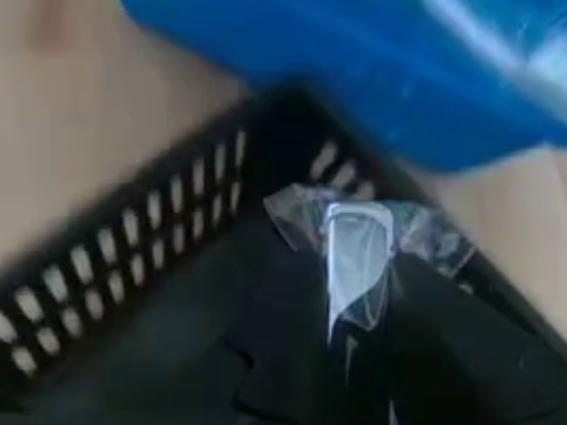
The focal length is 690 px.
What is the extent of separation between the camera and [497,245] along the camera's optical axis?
0.231 metres

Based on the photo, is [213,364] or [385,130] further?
[385,130]

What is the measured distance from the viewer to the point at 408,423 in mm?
91

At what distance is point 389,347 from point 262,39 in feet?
0.419

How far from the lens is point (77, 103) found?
0.699 feet

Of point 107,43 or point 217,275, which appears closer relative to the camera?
point 217,275

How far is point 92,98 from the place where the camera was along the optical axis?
215mm

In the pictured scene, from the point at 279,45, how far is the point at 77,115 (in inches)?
2.59

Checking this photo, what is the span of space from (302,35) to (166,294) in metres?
0.081

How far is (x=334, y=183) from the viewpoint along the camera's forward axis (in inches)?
7.13

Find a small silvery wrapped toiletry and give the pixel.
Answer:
(353, 241)

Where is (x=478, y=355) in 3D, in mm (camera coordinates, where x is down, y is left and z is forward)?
(15, -20, 72)

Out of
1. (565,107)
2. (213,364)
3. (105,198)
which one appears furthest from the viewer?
(565,107)

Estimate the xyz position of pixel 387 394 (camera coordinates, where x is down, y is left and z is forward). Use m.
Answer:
(0.026, -0.015, 0.100)

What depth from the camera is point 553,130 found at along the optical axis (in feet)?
0.585

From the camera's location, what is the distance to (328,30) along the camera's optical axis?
18.1 centimetres

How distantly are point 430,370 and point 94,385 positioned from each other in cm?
12.5

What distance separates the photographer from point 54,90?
0.697 feet
